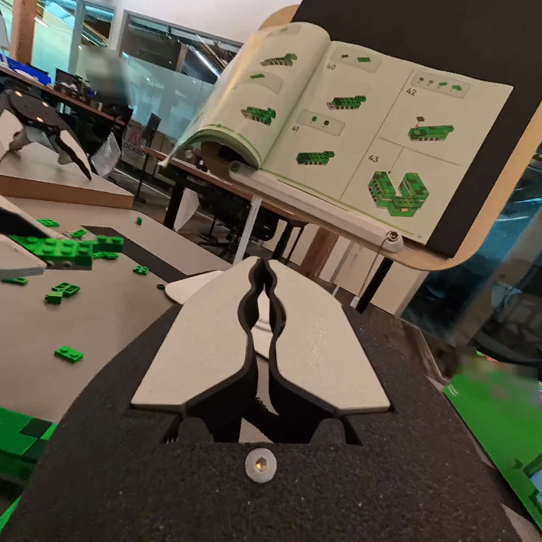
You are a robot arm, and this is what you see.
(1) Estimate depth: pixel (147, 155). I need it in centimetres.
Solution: Looks like 335.2 centimeters.
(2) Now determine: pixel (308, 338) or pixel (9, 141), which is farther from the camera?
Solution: Looks like pixel (9, 141).
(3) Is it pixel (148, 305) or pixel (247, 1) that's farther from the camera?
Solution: That would be pixel (247, 1).
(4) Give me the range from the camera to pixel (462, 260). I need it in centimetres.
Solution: Approximately 26.5 centimeters.
